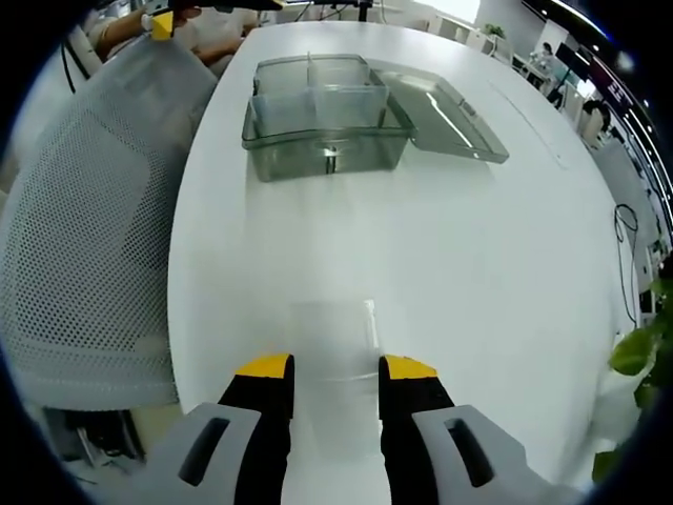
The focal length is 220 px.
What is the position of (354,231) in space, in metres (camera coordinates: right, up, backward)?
(0.012, 0.017, -0.150)

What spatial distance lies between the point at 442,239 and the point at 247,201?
0.148 metres

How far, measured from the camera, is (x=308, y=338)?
0.412 ft

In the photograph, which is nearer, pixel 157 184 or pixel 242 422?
pixel 242 422

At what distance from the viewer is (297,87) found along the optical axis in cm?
20.9

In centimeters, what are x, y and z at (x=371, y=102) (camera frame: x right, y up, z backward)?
(2.9, 12.9, -15.1)

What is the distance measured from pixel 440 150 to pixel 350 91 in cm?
8.4

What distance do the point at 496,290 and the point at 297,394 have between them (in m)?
0.161

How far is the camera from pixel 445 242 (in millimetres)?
151

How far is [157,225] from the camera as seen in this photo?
0.487 feet

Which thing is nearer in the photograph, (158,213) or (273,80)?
(158,213)

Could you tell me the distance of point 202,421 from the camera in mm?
47

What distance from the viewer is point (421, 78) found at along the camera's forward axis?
20.0cm

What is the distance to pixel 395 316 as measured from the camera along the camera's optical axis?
132 mm

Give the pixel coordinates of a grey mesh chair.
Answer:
(84, 231)

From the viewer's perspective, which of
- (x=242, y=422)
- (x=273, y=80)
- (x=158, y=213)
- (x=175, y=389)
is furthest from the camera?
(x=273, y=80)

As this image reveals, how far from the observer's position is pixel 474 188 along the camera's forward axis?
0.172m

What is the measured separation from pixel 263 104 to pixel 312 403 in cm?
21.0
